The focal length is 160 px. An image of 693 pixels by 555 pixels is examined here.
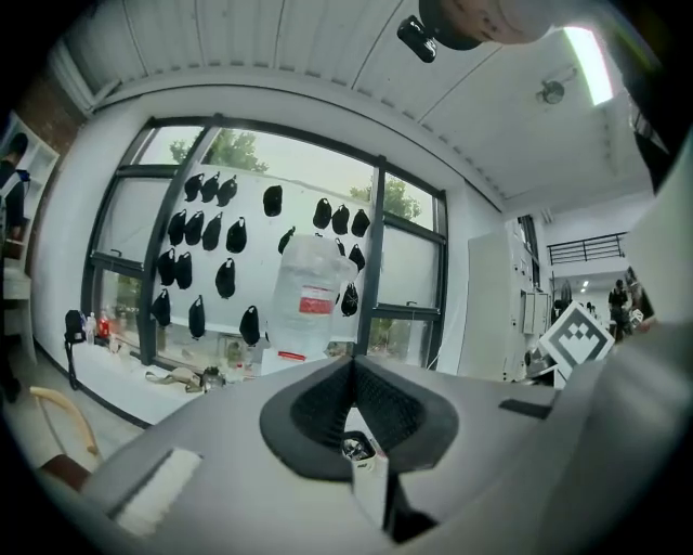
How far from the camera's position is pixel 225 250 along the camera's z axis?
3.217ft

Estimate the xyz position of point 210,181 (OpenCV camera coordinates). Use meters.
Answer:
(-1.059, -0.721, 0.931)

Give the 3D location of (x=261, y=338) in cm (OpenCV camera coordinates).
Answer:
(-61.7, 45.1, 103.8)

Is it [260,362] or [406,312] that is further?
[406,312]

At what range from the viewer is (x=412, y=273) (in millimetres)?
1496

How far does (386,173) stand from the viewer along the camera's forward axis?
1.528 m

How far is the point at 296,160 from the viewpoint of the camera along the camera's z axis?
1217 mm

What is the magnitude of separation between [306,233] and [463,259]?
4.901 feet

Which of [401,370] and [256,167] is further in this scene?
[256,167]

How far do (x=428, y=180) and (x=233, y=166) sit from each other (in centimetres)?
198.0

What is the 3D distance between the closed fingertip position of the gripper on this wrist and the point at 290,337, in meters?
0.526

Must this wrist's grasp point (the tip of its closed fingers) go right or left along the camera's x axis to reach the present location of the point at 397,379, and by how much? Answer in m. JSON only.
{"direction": "right", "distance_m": 0.018}

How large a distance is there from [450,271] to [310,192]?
1559 millimetres

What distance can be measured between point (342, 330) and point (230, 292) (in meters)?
0.871

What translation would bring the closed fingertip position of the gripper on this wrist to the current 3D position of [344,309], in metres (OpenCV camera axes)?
(-0.036, 0.210, 1.131)

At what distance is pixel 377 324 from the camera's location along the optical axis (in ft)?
4.598

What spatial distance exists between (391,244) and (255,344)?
53.50 inches

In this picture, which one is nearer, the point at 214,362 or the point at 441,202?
the point at 214,362

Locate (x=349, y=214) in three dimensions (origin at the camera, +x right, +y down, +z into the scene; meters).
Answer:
(0.005, -0.514, 1.323)

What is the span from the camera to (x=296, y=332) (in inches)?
21.95

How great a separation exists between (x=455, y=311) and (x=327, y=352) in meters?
1.263

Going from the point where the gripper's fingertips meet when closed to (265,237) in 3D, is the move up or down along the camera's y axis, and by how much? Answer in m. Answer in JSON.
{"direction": "up", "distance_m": 0.322}

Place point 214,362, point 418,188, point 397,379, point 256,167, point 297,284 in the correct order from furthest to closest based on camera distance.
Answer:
point 418,188 → point 256,167 → point 214,362 → point 297,284 → point 397,379

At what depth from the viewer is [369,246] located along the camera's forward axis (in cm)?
132.9

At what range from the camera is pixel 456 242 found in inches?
60.69

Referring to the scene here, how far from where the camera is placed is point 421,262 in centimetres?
155.5

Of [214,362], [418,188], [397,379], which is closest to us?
[397,379]
